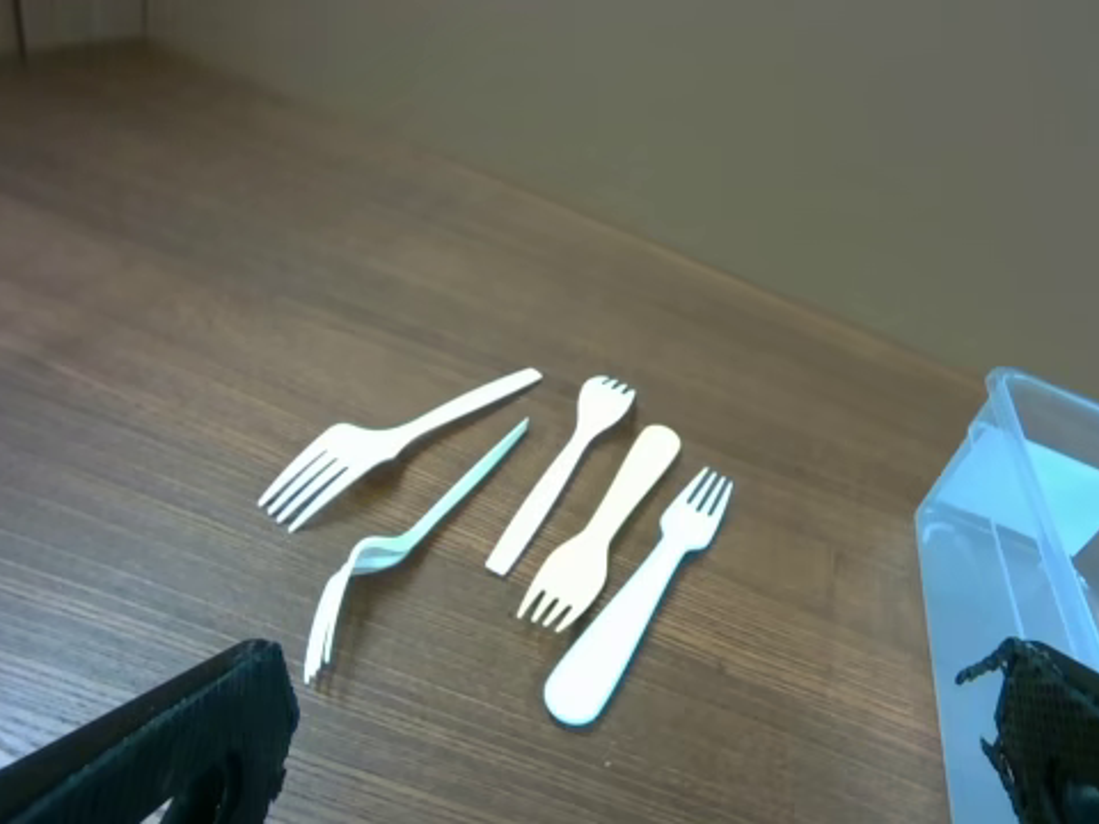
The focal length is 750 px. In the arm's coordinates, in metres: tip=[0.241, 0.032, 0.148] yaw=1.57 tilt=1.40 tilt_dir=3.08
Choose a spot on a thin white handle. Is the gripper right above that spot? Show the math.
Thin white handle: at (584, 678)
Going straight down, the gripper lands: below the image
Offset right in the image ≈ 0.031 m
Offset up in the image ≈ 0.107 m
Image right, in the arm's axes = (cos(yaw), sin(yaw)) = (cos(1.57), sin(1.57)) = (0.001, 1.000)
Image up, in the arm's axes = (-sin(yaw), cos(yaw)) = (-1.000, 0.001)
Move = offset right × image right + offset up × image up = 0.031 × (0.001, 1.000) + 0.107 × (-1.000, 0.001) = (-0.107, 0.031) m
Target = tip + move = (0.241, 0.032) + (-0.107, 0.031) = (0.134, 0.063) m
Distance to move = √((-0.107)² + 0.031²) = 0.111 m
Lined up (within 0.02 m)? 0.111 ≥ 0.02, so no
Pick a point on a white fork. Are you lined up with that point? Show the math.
White fork: at (351, 447)
Going straight down, the gripper lands: below the image
Offset right in the image ≈ -0.081 m
Offset up in the image ≈ 0.188 m
Image right, in the arm's axes = (cos(yaw), sin(yaw)) = (cos(1.57), sin(1.57)) = (0.001, 1.000)
Image up, in the arm's axes = (-sin(yaw), cos(yaw)) = (-1.000, 0.001)
Move = offset right × image right + offset up × image up = -0.081 × (0.001, 1.000) + 0.188 × (-1.000, 0.001) = (-0.188, -0.081) m
Target = tip + move = (0.241, 0.032) + (-0.188, -0.081) = (0.053, -0.049) m
Distance to move = √((-0.188)² + (-0.081)²) = 0.205 m
Lined up (within 0.02 m)? 0.205 ≥ 0.02, so no
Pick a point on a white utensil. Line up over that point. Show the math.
White utensil: at (605, 401)
Going straight down, the gripper lands: below the image
Offset right in the image ≈ 0.029 m
Offset up in the image ≈ 0.277 m
Image right, in the arm's axes = (cos(yaw), sin(yaw)) = (cos(1.57), sin(1.57)) = (0.001, 1.000)
Image up, in the arm's axes = (-sin(yaw), cos(yaw)) = (-1.000, 0.001)
Move = offset right × image right + offset up × image up = 0.029 × (0.001, 1.000) + 0.277 × (-1.000, 0.001) = (-0.277, 0.029) m
Target = tip + move = (0.241, 0.032) + (-0.277, 0.029) = (-0.036, 0.061) m
Distance to move = √((-0.277)² + 0.029²) = 0.279 m
Already lined up (within 0.02 m)? 0.279 ≥ 0.02, so no
